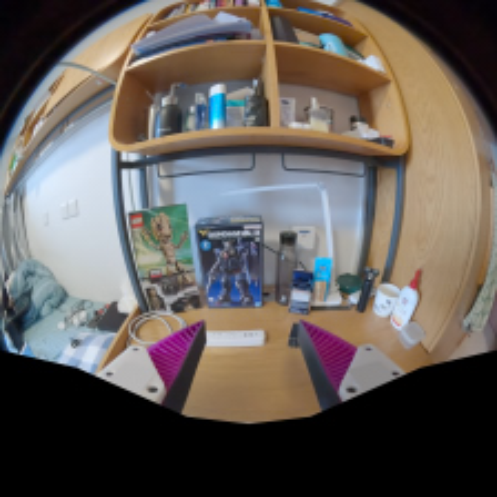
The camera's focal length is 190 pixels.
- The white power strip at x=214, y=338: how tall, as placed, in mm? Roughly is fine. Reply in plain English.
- As it sits, the white power strip at x=214, y=338 is 29 millimeters tall.
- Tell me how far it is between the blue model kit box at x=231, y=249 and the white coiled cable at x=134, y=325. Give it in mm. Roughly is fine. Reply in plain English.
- The Euclidean distance from the blue model kit box at x=231, y=249 to the white coiled cable at x=134, y=325 measures 429 millimeters.
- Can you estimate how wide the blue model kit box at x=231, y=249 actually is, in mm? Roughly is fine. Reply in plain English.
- Width-wise, the blue model kit box at x=231, y=249 comes in at 182 millimeters.
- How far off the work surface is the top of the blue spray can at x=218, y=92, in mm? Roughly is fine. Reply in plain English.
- Measured up from the work surface, the highest point of the blue spray can at x=218, y=92 is at 671 millimeters.
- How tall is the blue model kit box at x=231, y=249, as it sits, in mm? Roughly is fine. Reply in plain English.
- The blue model kit box at x=231, y=249 stands 306 millimeters high.
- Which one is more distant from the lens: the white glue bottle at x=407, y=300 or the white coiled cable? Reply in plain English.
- Seen from the camera, of the white glue bottle at x=407, y=300 and the white coiled cable the further one is the white coiled cable.
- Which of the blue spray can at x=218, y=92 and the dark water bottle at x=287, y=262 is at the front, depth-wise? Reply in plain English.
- Between the dark water bottle at x=287, y=262 and the blue spray can at x=218, y=92, the nearer to the camera turns out to be the blue spray can.
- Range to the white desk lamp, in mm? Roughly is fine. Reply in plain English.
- The white desk lamp appears at a camera distance of 632 millimeters.
